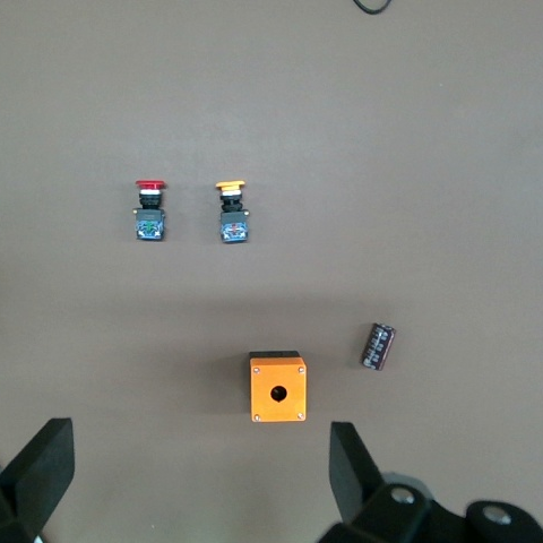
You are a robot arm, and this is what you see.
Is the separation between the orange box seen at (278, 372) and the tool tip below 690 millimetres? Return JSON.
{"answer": true}
